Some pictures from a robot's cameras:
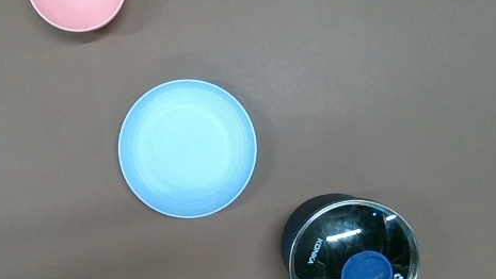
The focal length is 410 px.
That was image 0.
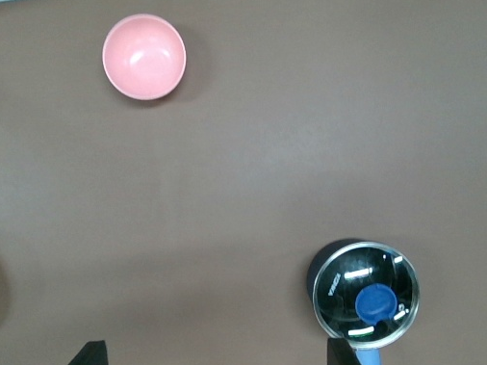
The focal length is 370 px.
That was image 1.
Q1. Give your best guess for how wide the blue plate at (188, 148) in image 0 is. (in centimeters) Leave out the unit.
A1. 19.8

